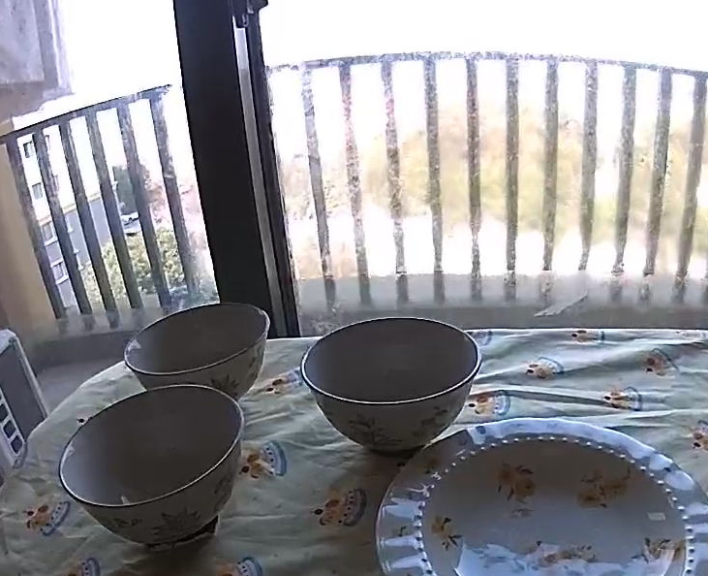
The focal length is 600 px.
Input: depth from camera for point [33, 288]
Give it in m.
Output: 2.448 meters
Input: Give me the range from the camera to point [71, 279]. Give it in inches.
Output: 97.4 inches
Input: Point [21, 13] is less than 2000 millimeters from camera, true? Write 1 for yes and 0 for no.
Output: 1
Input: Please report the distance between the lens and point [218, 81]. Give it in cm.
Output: 65.0 centimeters
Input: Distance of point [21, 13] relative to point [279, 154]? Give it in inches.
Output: 32.5 inches
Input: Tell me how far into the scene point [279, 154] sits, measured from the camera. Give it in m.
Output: 0.762 meters
